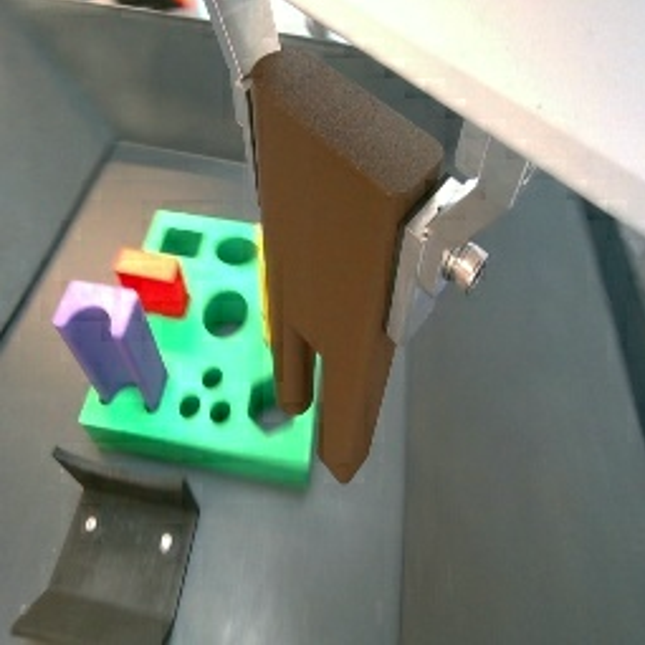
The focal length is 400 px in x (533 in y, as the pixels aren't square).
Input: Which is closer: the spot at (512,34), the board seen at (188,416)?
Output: spot at (512,34)
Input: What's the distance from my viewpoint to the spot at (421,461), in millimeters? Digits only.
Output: 417
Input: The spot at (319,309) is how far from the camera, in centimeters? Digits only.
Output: 14.4
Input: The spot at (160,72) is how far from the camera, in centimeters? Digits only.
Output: 57.6
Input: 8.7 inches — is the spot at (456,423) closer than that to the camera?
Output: no
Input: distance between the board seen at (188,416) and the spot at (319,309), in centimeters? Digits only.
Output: 31.2
